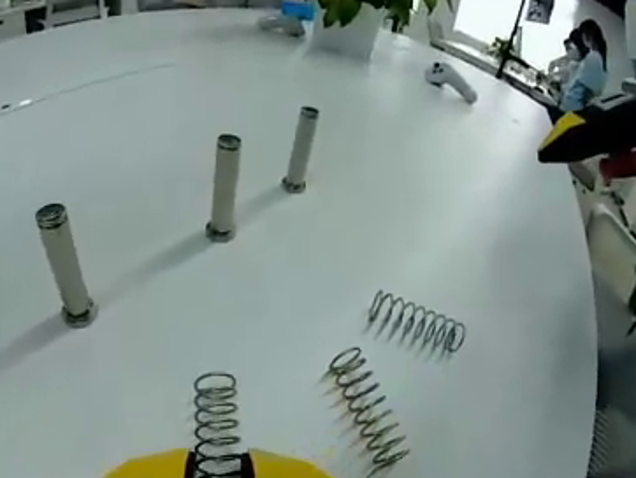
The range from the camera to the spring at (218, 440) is 117 millimeters.
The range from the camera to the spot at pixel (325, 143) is 331 millimeters.
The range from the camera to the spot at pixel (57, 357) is 119 millimeters.
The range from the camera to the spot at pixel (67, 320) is 131 millimeters.
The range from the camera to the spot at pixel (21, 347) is 115 millimeters.
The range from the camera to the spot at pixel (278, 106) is 379 millimeters.
